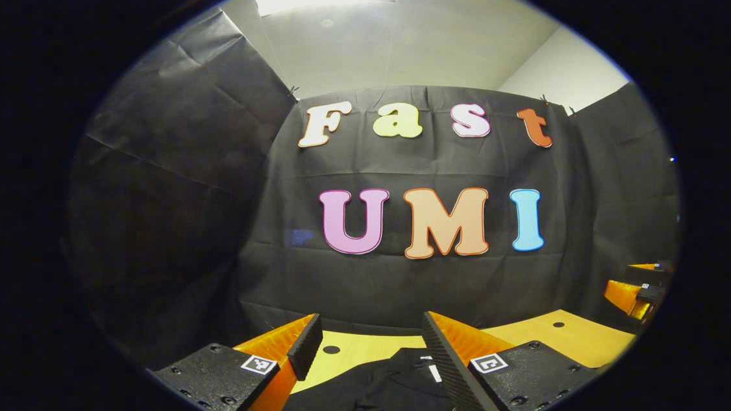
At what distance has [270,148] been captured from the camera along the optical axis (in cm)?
95.1

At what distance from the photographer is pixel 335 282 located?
0.79 m

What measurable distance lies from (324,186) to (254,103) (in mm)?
564

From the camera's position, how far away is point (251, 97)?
0.68 meters

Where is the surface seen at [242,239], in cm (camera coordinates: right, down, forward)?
(-57.1, 16.7, 81.6)

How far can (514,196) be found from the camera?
2.195ft

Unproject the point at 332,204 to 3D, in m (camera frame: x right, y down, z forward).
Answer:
(-0.141, -0.004, 0.866)

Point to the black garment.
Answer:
(392, 396)

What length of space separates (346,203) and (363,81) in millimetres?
1934

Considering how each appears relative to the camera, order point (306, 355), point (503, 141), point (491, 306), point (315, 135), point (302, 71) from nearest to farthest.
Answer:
point (306, 355) → point (491, 306) → point (503, 141) → point (315, 135) → point (302, 71)

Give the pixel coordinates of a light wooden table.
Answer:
[573,335]

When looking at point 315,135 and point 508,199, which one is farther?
point 315,135

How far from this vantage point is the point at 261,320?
2.425ft

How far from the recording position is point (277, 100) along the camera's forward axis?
34.35 inches

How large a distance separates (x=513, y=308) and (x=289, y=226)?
107.8cm

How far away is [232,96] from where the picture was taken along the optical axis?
56.1cm

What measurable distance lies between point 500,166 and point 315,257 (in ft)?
2.97

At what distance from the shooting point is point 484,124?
77.0 cm

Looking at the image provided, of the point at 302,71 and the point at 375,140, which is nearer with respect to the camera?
the point at 375,140
